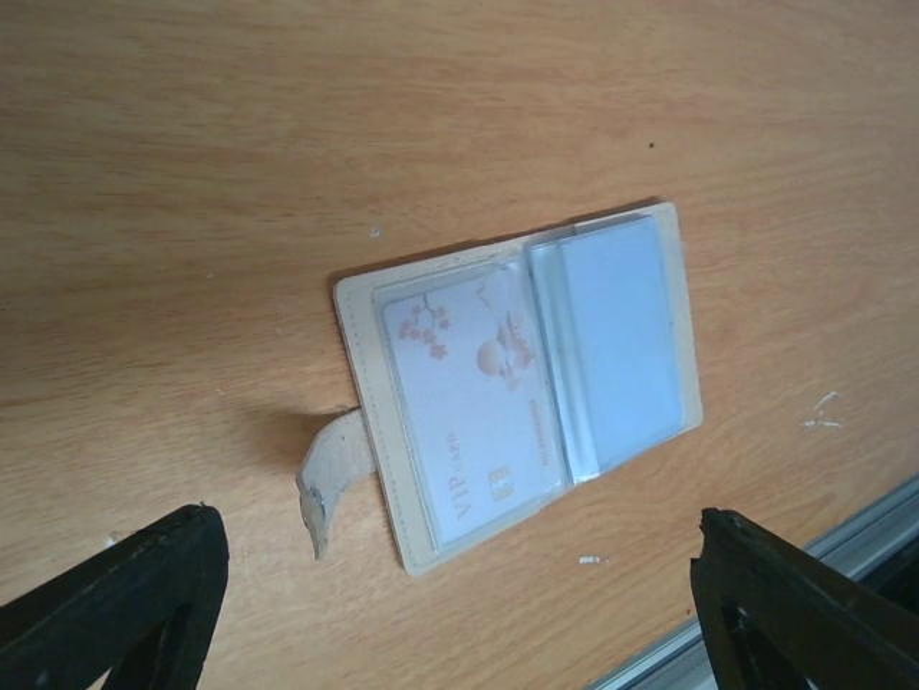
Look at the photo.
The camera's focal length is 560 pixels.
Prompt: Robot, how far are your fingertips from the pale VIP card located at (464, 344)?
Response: 10.4 cm.

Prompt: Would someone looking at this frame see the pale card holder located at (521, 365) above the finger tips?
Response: Yes.

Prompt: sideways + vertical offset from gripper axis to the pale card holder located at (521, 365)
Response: Right: 2.2 cm, down: 2.7 cm.

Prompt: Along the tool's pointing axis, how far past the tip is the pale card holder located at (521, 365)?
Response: 11.2 cm.

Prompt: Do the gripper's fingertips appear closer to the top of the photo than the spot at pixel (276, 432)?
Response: No.

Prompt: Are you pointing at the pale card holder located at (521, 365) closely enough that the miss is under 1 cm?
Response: No.

